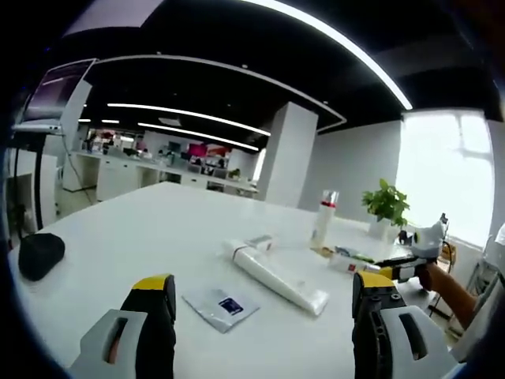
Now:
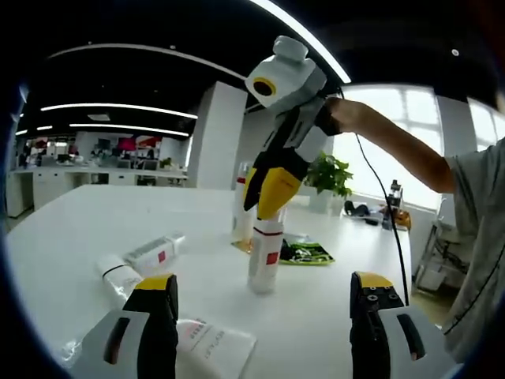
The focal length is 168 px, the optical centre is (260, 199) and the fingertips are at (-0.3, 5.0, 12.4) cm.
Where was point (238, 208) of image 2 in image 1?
[320, 224]
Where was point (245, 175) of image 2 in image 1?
[329, 200]
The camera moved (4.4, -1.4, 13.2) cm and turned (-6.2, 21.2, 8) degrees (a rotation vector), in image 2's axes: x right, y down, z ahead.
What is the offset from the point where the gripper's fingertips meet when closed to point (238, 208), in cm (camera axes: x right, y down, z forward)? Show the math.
Match in image 1: (320, 224)
Lens distortion: too large to triangulate
Depth by eye ≈ 35.7 cm
Right of the camera = (x - centre x) * depth / focal length = (238 - 260) * 35.7 / 168 = -4.7 cm
Down from the camera = (y - centre y) * depth / focal length = (208 - 199) * 35.7 / 168 = 1.9 cm
From the fingertips = (right, down, depth) - fingertips = (-4.7, 1.9, 35.7) - (-0.3, 5.0, 12.4) = (-4.4, -3.1, 23.3) cm
Between the fingers? no
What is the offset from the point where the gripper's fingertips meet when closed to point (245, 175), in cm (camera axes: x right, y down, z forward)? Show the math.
Match in image 1: (329, 200)
Lens distortion: too large to triangulate
Depth by eye ≈ 36.0 cm
Right of the camera = (x - centre x) * depth / focal length = (245 - 260) * 36.0 / 168 = -3.2 cm
Down from the camera = (y - centre y) * depth / focal length = (175 - 199) * 36.0 / 168 = -5.1 cm
From the fingertips = (right, down, depth) - fingertips = (-3.2, -5.1, 36.0) - (-0.3, 5.0, 12.4) = (-2.9, -10.1, 23.6) cm
Between the fingers? no
